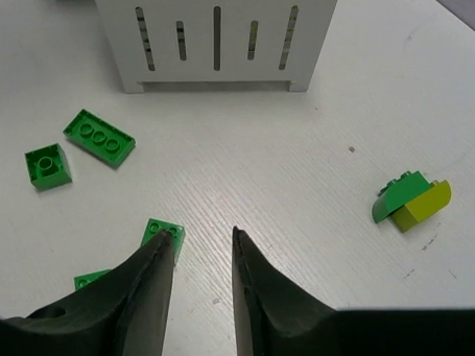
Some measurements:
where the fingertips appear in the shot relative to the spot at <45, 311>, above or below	above
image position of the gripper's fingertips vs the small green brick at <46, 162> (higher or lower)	lower
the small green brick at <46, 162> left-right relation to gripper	left
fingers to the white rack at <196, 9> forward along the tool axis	23.6cm
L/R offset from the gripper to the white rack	left 1.3cm
